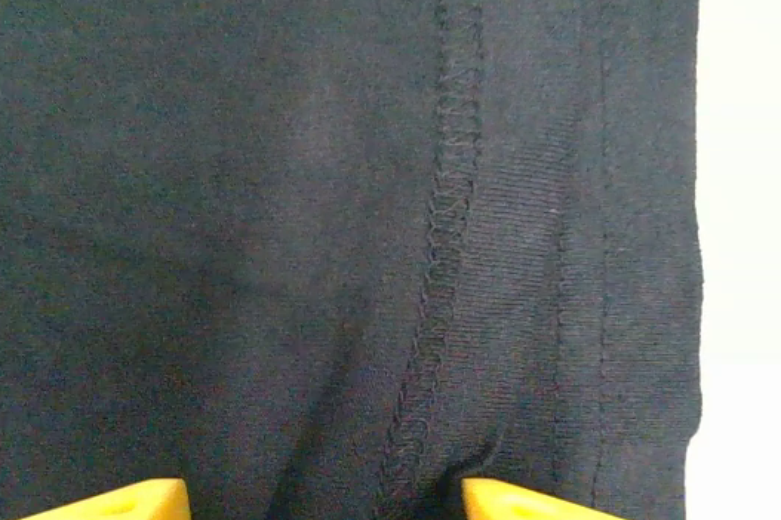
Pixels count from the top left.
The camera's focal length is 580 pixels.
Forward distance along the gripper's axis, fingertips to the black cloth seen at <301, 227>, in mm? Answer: 18 millimeters forward.
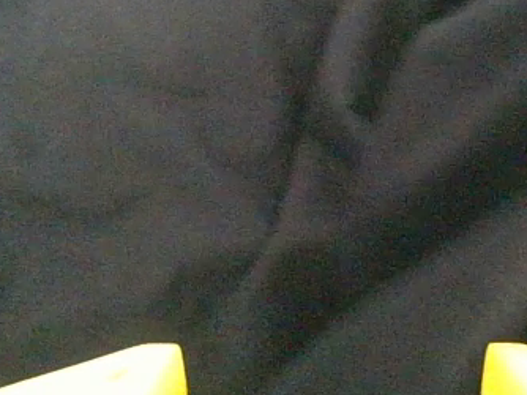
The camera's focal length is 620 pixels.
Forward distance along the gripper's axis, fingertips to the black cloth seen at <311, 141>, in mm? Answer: 144 millimeters forward.
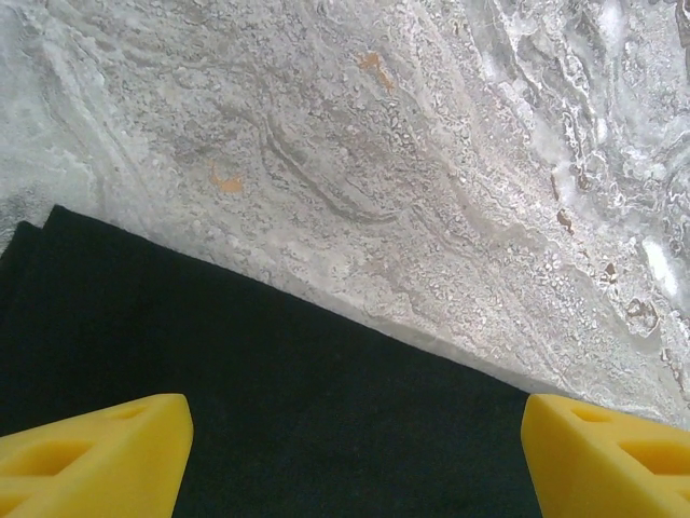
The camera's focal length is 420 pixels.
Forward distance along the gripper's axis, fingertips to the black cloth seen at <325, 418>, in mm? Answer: 28 millimeters forward.
